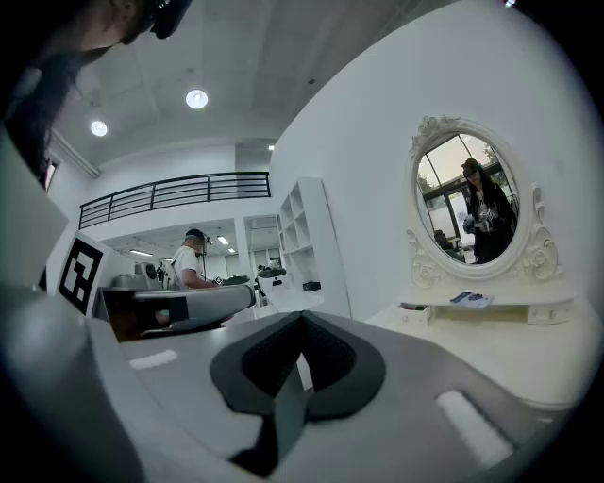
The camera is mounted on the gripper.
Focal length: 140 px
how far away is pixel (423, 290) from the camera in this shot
0.56m
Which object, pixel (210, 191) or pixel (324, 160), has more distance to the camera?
pixel (210, 191)
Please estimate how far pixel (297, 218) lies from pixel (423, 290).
1.18m
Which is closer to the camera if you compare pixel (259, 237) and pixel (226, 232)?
pixel (226, 232)
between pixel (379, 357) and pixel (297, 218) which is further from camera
pixel (297, 218)
